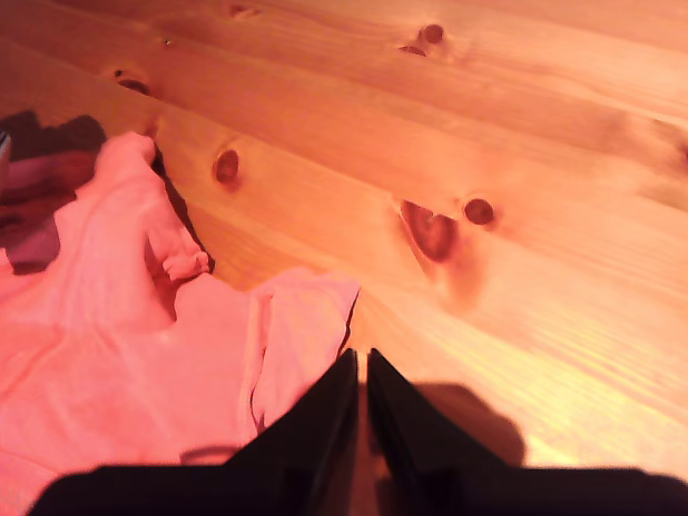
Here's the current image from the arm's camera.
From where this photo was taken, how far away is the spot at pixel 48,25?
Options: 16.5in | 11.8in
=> 16.5in
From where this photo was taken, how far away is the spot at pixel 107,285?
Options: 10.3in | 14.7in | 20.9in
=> 10.3in
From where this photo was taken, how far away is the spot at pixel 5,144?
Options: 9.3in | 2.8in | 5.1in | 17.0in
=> 9.3in
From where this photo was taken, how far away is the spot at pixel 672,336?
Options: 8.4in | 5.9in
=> 8.4in
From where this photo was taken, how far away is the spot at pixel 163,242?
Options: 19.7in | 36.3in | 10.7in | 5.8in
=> 10.7in
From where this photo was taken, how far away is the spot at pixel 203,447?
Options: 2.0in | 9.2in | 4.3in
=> 9.2in
